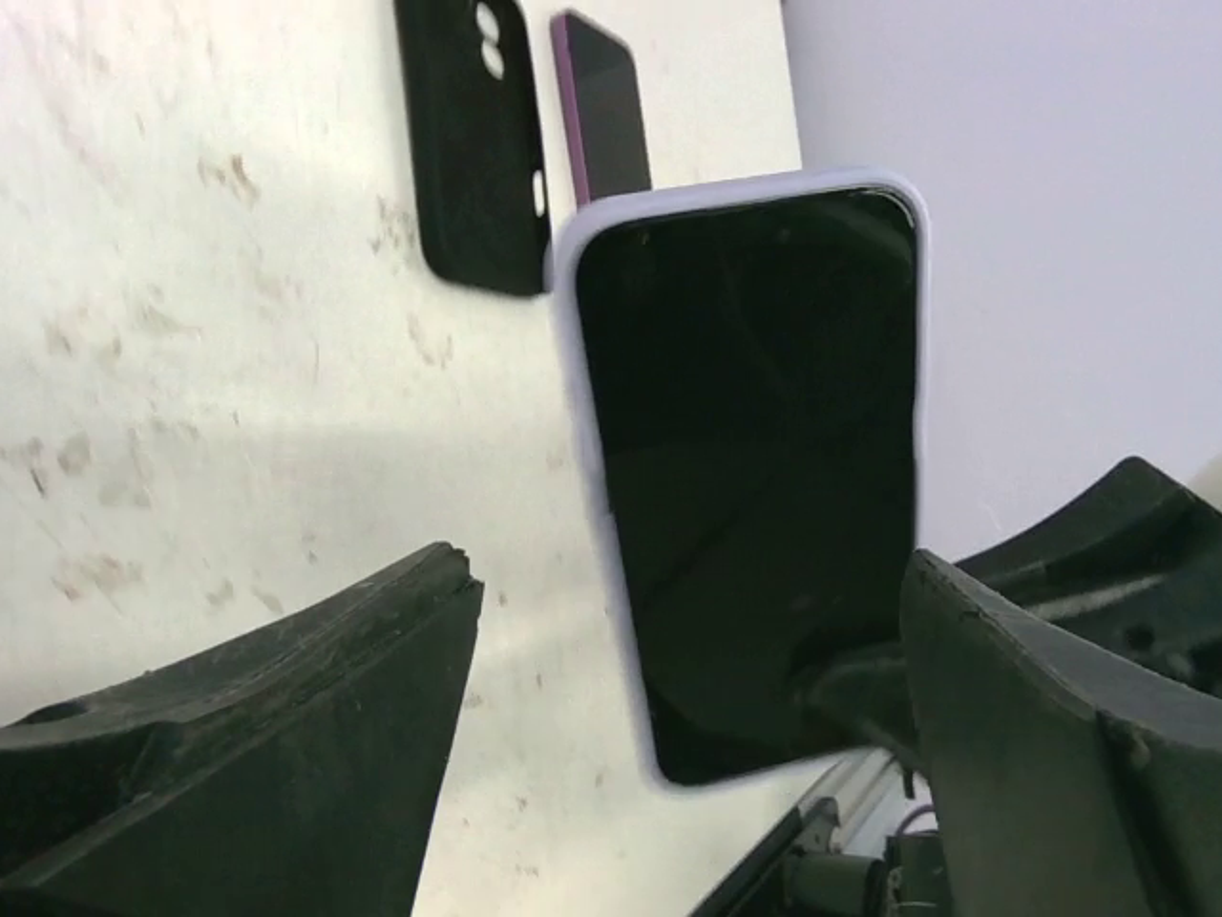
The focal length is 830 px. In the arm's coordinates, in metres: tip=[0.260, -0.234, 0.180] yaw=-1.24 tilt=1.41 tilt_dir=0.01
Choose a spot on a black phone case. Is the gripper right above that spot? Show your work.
Black phone case: at (468, 106)
Where the gripper would land: (128, 616)
Gap right in the image ≈ 0.087 m
Gap up in the image ≈ 0.241 m
Image right, in the arm's axes = (cos(yaw), sin(yaw)) = (cos(-1.24), sin(-1.24)) = (0.325, -0.946)
Image up, in the arm's axes = (-sin(yaw), cos(yaw)) = (0.946, 0.325)
Move = gap right × image right + gap up × image up = 0.087 × (0.325, -0.946) + 0.241 × (0.946, 0.325) = (0.256, -0.004) m
Goal = tip + move = (0.260, -0.234) + (0.256, -0.004) = (0.516, -0.238) m
Distance to move = √(0.256² + (-0.004)²) = 0.256 m
Lined up (within 0.02 m)? 0.256 ≥ 0.02, so no
